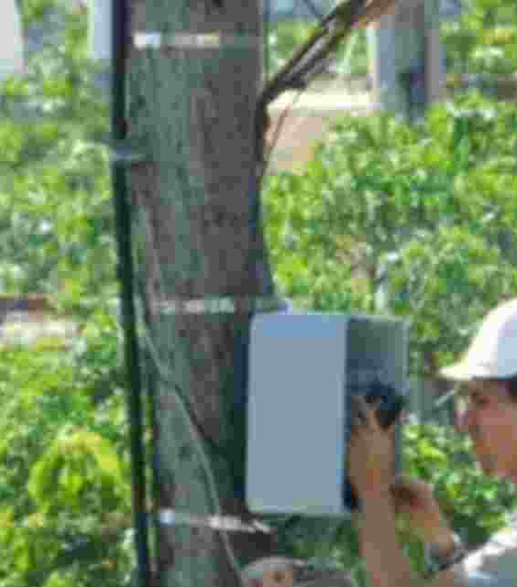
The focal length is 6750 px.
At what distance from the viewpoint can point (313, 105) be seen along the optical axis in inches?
1591

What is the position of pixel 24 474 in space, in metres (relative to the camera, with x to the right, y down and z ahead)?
(-0.79, 0.62, 22.89)

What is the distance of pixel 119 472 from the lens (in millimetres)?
21326

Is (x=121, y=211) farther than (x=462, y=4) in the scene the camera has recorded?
No

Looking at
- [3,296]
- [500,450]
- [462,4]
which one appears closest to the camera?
[500,450]

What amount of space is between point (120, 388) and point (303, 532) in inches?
314

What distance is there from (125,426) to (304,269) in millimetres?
759

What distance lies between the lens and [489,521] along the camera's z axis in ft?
66.1

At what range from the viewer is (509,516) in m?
19.9

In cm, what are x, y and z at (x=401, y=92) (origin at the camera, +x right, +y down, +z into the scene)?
(64, -89, 2994)

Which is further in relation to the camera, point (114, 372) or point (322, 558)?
point (114, 372)

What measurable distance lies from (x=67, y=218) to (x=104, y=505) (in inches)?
487

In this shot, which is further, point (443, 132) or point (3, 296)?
point (3, 296)

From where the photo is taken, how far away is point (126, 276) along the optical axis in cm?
1412

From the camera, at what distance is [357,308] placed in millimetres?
21282

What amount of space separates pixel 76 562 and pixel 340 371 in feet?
27.3

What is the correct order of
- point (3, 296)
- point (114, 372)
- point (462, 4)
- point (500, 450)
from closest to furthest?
point (500, 450), point (114, 372), point (3, 296), point (462, 4)

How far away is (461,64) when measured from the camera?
163 ft

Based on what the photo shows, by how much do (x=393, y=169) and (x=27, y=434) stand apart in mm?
1662

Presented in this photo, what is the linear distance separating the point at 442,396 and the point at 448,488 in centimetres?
267

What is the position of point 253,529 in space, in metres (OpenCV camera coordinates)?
(-0.01, 0.49, 13.83)

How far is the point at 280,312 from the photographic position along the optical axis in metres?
13.8

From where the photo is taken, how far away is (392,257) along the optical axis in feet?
71.4
